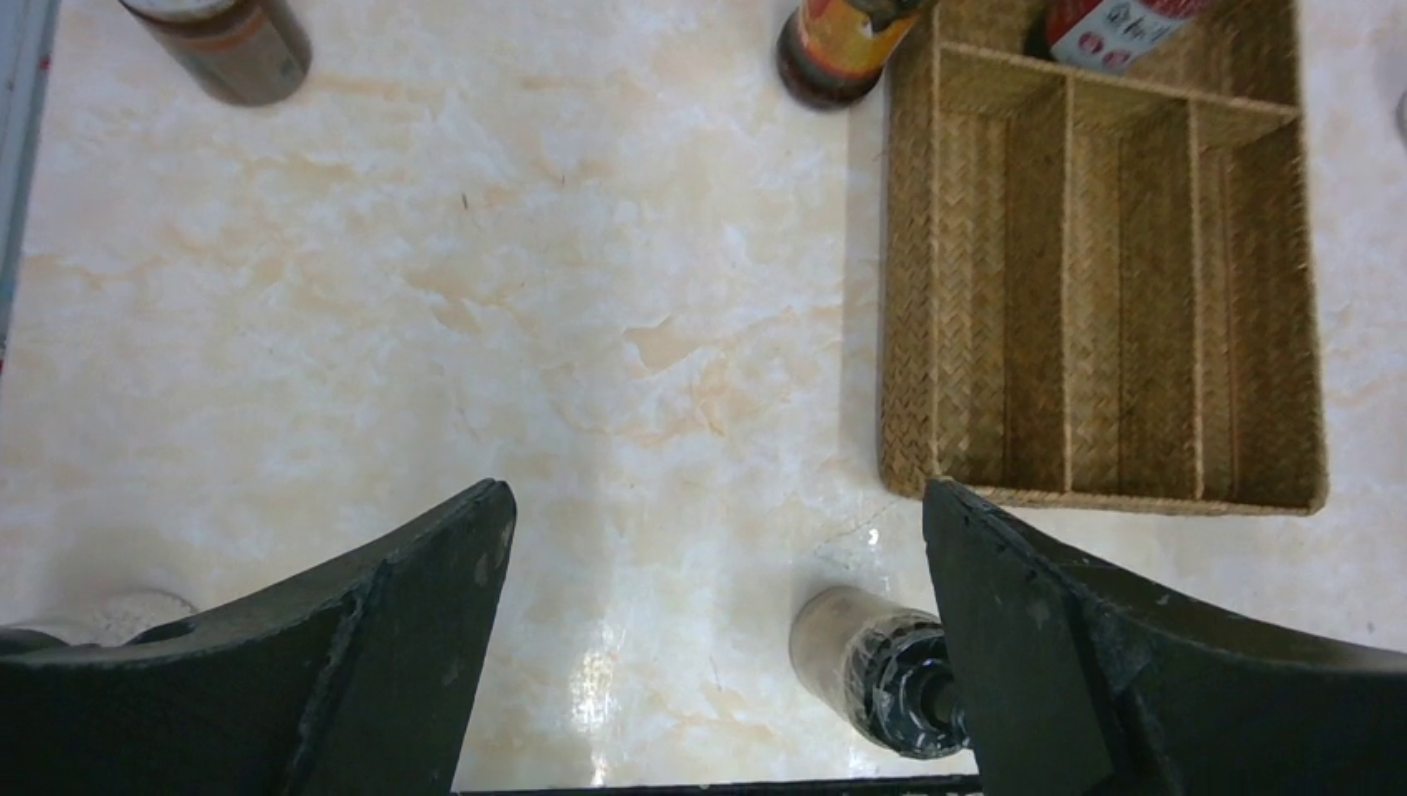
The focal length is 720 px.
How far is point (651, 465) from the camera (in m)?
0.406
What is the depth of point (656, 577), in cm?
40.0
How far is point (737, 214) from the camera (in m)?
0.431
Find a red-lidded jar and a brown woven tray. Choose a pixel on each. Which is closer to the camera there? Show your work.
Red-lidded jar: at (236, 40), depth ≈ 33.1 cm
Brown woven tray: at (1100, 339), depth ≈ 46.7 cm
Depths: 33.1 < 46.7
Closer to the camera: red-lidded jar
